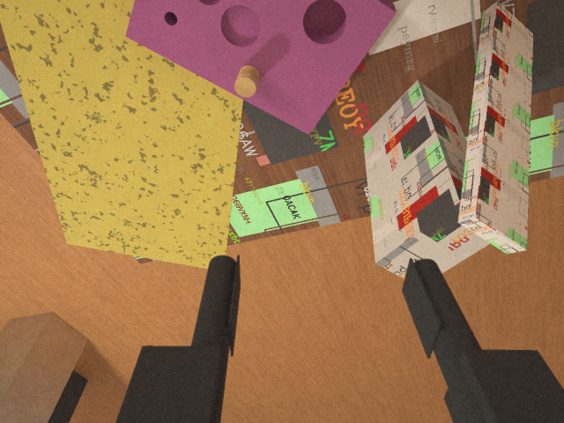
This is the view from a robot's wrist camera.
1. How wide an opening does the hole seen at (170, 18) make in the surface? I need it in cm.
1.1
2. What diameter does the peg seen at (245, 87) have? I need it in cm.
1.9
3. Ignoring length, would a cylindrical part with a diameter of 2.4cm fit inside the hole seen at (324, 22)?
Yes.
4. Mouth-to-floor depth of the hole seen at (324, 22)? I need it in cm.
2.1
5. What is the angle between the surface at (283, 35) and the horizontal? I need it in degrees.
0
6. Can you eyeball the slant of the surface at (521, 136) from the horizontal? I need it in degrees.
67
